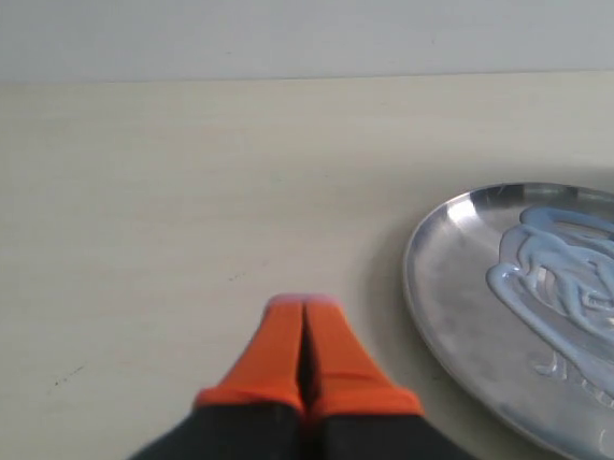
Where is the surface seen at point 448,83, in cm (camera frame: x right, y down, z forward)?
(17.4, -18.0, 64.4)

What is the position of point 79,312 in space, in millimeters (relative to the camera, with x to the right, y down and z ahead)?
(-146, 52, 345)

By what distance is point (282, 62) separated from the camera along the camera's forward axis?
0.632 metres

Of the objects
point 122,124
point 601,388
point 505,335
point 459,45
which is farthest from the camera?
point 459,45

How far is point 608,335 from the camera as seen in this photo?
332mm

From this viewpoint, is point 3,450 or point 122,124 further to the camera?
point 122,124

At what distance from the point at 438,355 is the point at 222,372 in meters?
0.122

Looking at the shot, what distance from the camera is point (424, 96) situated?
612 millimetres

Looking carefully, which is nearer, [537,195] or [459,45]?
[537,195]

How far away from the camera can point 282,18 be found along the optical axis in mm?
599

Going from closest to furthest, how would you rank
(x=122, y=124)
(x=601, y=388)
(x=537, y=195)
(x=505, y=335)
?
(x=601, y=388), (x=505, y=335), (x=537, y=195), (x=122, y=124)

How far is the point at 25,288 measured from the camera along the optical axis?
1.183 feet

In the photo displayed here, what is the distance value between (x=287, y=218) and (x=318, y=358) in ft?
1.096

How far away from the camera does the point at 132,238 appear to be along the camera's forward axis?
40.3cm

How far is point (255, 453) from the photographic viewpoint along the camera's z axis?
0.064 metres

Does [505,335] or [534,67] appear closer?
[505,335]

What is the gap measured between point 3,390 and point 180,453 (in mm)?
289

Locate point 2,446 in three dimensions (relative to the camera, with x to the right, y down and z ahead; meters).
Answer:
(-0.153, 0.109, 0.275)

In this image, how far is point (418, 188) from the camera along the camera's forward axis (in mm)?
462

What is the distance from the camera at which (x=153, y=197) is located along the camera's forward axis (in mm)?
445

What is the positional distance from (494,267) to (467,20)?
37.3 centimetres

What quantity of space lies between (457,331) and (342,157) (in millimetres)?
222

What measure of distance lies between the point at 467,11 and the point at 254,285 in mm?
448
